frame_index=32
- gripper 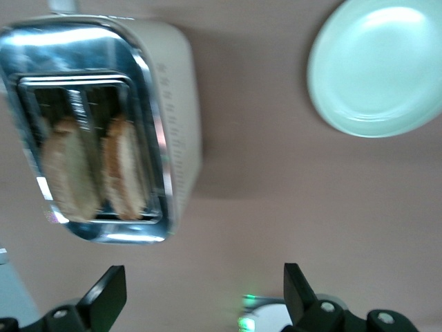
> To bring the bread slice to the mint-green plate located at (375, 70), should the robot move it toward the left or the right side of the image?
right
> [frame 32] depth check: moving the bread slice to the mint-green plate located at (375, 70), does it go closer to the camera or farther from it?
farther
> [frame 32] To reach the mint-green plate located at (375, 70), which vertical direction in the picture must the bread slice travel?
up
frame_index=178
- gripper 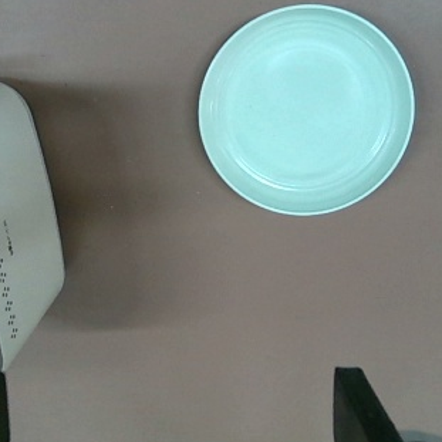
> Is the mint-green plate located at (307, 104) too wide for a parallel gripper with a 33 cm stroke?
no
